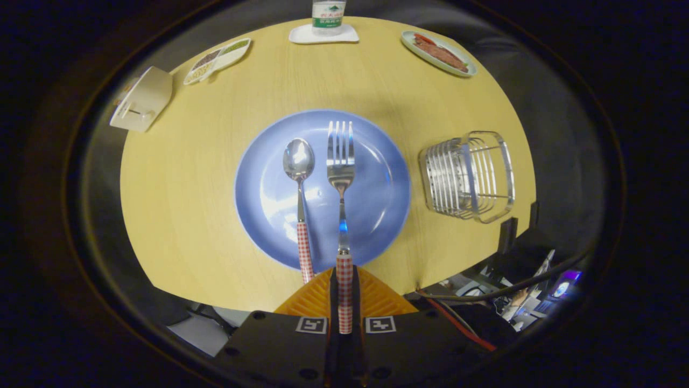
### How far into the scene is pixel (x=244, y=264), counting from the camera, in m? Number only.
0.190

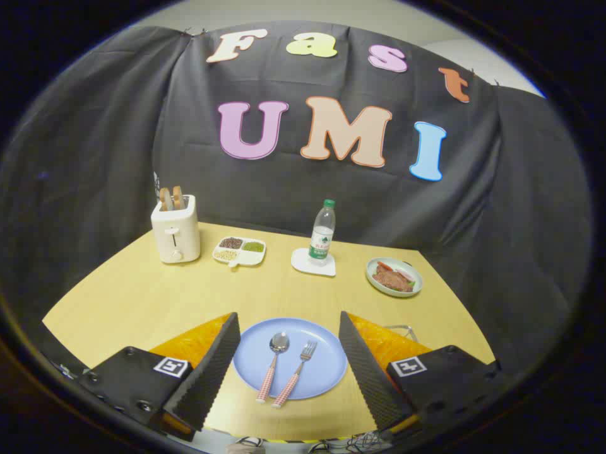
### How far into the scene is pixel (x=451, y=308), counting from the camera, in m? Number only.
0.459

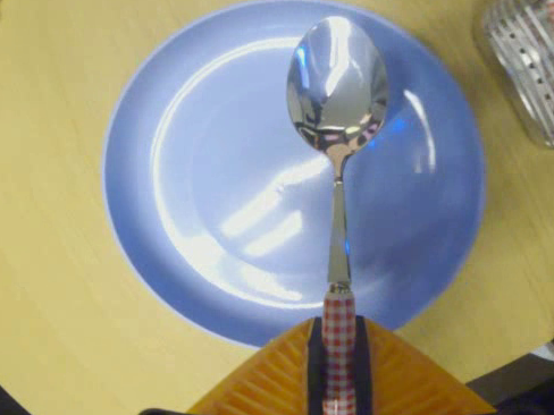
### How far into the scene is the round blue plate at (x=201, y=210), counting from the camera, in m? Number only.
0.208

